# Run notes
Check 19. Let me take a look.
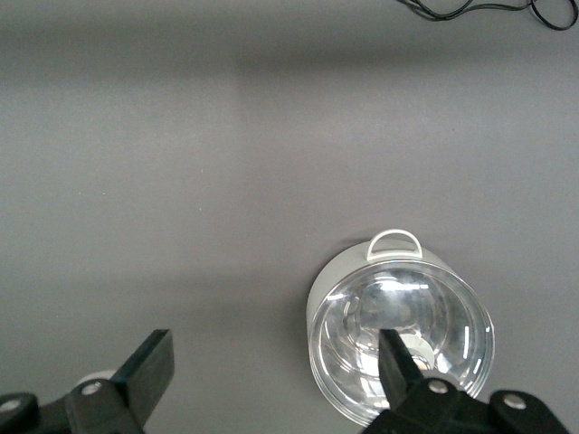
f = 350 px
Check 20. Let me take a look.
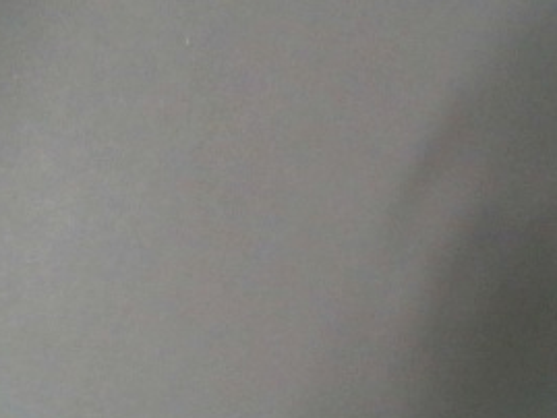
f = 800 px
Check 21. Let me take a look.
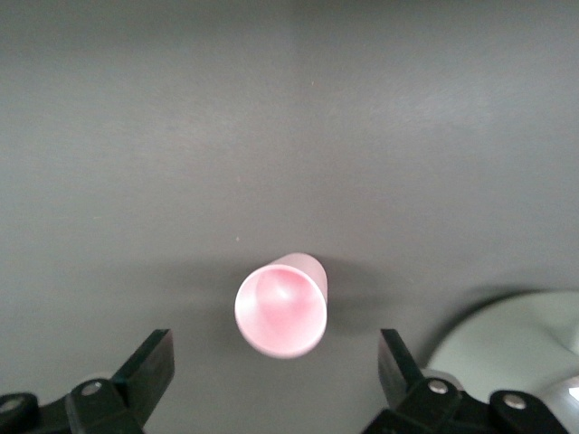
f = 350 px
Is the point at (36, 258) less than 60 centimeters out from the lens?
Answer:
Yes.
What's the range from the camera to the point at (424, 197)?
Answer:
Approximately 33.5 centimeters.
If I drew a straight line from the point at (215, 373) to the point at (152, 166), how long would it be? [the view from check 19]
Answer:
Approximately 37.7 centimeters.
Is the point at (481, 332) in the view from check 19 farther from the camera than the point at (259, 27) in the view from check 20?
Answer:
No.
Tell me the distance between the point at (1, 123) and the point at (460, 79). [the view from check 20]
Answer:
Approximately 33.7 centimeters.
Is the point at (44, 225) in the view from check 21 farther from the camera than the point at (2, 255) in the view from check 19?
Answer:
No.
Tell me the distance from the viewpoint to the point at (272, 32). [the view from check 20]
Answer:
Approximately 56.3 centimeters.
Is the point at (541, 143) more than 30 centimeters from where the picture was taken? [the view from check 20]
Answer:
Yes.
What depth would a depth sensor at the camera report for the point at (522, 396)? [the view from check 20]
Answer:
Approximately 65.0 centimeters.
